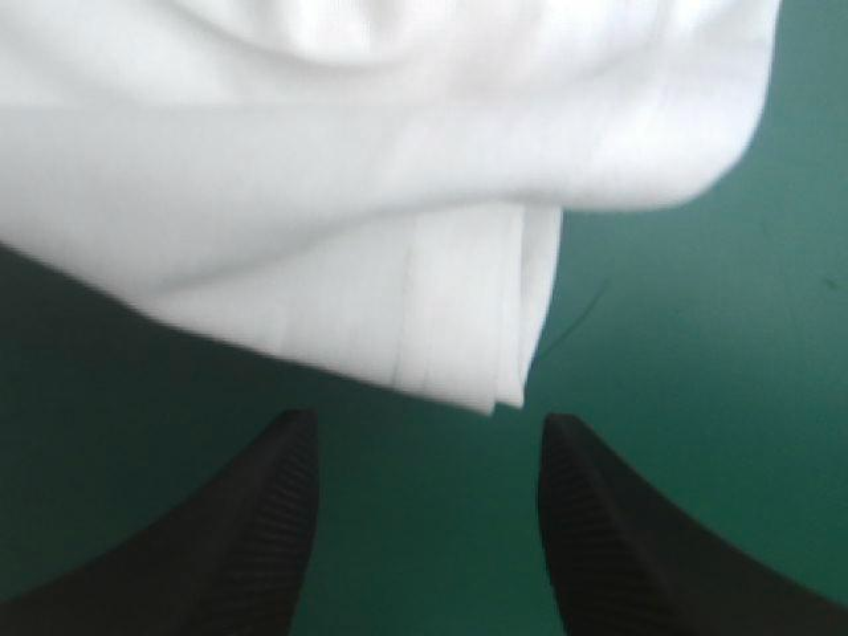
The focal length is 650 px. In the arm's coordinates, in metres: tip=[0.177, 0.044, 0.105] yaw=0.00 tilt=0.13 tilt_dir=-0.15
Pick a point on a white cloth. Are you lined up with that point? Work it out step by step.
White cloth: pixel (327, 184)
Where the gripper would land: (410, 372)
Gap right in the image ≈ -0.018 m
Gap up in the image ≈ 0.045 m
Image right, in the arm's axes = (cos(yaw), sin(yaw)) = (cos(0.00), sin(0.00)) = (1.000, 0.000)
Image up, in the arm's axes = (-sin(yaw), cos(yaw)) = (0.000, 1.000)
Move = gap right × image right + gap up × image up = -0.018 × (1.000, 0.000) + 0.045 × (0.000, 1.000) = (-0.018, 0.045) m
Target = tip + move = (0.177, 0.044) + (-0.018, 0.045) = (0.159, 0.089) m
Length of the move = √((-0.018)² + 0.045²) = 0.048 m
Lined up (within 0.02 m)? 0.048 ≥ 0.02, so no
